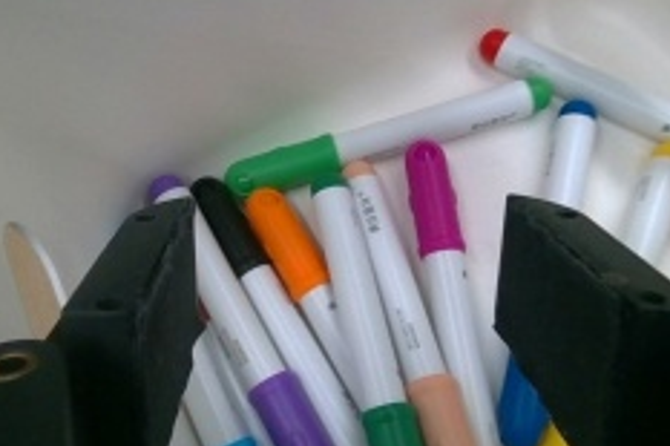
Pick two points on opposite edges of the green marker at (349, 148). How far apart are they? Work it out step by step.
Physical size ≈ 13.0 cm
Opposite edges: (229, 183), (549, 92)
Size in pixels = sqrt((549 - 229)^2 + (183 - 92)^2) = 333 px
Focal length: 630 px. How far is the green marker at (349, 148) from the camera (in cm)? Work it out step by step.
Depth = focal length * physical size / size in pixels = 630 * 13.0 / 333 = 24.6 cm
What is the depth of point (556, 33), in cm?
26.3
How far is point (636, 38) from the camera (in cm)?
25.1
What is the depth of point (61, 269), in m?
0.171
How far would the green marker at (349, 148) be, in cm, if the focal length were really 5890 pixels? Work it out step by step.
Depth = focal length * physical size / size in pixels = 5890 * 13.0 / 333 = 229.9 cm
